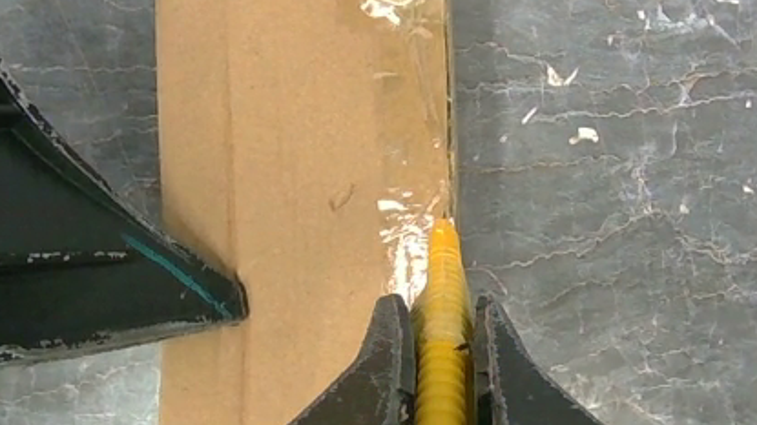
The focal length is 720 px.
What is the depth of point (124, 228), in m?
0.194
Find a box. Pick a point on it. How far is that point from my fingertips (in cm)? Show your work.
Where the fingertips would meet: pixel (447, 320), depth ≈ 14.9 cm
Box: pixel (305, 72), depth ≈ 22.0 cm
Forward = object depth − fingertip depth = 22.0 − 14.9 = 7.1 cm
Right of the fingertips ≈ -4.5 cm
Down from the fingertips ≈ -6.8 cm
Distance = √(forward² + right² + down²) = √(7.1² + (-4.5)² + (-6.8)²) = 10.8 cm
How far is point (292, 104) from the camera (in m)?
0.220
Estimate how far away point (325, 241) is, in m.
0.218
